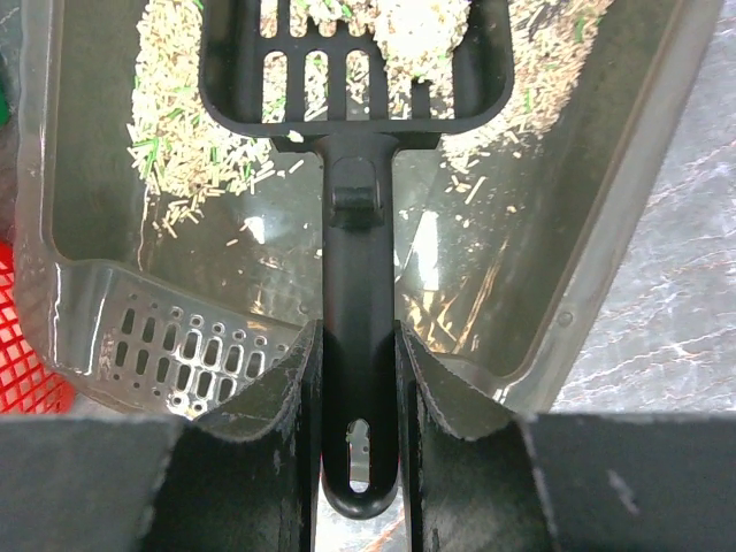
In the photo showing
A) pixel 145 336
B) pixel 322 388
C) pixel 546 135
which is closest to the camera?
pixel 322 388

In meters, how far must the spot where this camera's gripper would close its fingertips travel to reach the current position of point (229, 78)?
0.096

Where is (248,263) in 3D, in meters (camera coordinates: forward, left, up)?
(0.265, 0.069, 0.008)

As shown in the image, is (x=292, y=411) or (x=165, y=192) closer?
(x=292, y=411)

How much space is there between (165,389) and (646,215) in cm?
27.3

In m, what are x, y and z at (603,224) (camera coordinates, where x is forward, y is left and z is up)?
(0.171, -0.091, 0.020)

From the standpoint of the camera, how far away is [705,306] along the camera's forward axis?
26.6cm

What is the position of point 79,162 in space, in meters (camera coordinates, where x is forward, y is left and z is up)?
(0.202, 0.130, 0.052)

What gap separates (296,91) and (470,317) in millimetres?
170

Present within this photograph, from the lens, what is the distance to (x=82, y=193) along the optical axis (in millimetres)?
209

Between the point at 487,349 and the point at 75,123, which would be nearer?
the point at 75,123

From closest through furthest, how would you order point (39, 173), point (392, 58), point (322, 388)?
point (322, 388) < point (392, 58) < point (39, 173)

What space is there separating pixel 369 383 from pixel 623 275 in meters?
0.206

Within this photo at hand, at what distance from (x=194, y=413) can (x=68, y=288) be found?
78 mm

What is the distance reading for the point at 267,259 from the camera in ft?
0.868

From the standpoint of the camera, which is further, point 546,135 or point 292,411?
point 546,135

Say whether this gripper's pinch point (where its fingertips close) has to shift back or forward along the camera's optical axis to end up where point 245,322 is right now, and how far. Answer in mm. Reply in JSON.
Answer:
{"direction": "forward", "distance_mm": 55}

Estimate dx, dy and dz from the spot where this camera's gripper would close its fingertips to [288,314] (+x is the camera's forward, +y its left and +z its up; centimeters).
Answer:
(12.2, 4.5, -0.5)

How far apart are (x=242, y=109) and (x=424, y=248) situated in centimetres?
13.8

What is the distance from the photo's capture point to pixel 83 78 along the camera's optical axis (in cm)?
19.1

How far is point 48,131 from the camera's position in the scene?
0.568ft

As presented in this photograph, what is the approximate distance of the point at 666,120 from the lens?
0.521 ft

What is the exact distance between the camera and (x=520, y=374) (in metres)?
0.188

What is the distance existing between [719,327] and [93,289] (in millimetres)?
343

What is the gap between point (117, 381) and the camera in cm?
20.6

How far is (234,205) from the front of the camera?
25.8cm

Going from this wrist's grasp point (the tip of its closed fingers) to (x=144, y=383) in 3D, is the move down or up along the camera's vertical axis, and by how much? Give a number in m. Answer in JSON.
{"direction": "down", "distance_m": 0.031}
